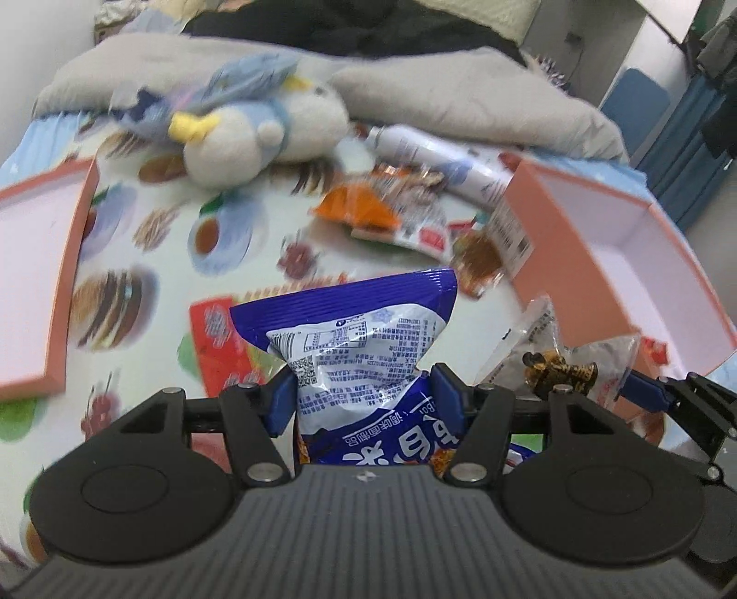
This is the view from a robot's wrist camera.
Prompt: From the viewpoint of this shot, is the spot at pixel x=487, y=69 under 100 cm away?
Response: Yes.

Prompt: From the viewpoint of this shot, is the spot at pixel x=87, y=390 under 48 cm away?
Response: Yes.

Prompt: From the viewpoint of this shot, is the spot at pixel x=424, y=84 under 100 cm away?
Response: Yes.

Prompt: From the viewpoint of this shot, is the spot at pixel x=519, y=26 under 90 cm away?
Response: No.

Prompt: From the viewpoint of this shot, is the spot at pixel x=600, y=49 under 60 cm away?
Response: No.

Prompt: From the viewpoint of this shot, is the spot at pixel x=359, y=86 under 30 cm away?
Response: No.

